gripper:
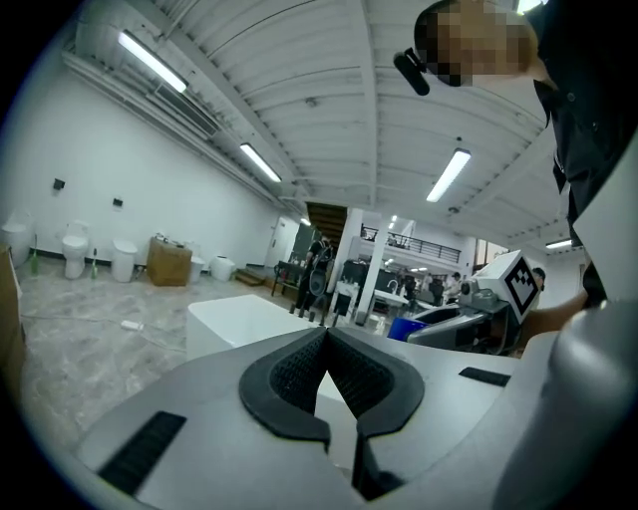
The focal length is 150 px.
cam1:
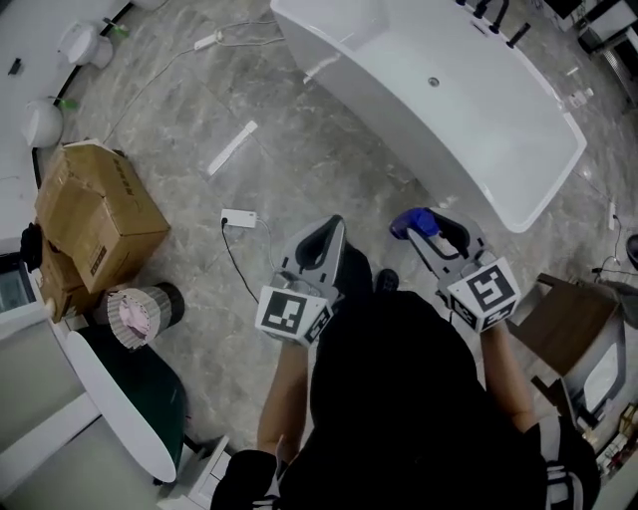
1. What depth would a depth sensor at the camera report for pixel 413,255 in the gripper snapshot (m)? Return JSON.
{"value_m": 3.89}
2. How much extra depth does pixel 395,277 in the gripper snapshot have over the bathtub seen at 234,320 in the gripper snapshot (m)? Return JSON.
{"value_m": 2.10}
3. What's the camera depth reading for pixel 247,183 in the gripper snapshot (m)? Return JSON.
{"value_m": 3.56}
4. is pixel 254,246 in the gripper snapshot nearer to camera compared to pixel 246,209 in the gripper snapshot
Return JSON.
{"value": false}
